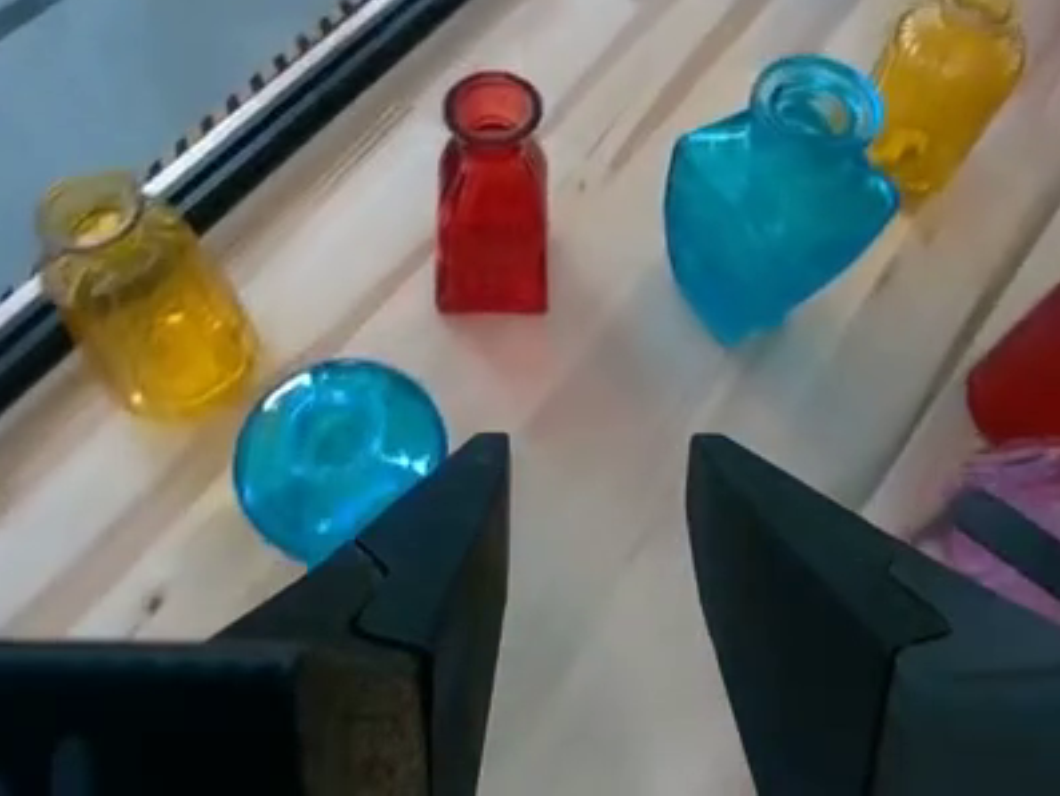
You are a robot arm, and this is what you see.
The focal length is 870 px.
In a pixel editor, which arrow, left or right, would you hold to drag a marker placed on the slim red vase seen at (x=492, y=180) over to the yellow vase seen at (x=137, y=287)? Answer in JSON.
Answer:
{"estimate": "left"}
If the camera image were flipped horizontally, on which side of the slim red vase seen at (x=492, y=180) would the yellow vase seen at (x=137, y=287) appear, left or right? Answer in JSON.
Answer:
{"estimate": "right"}
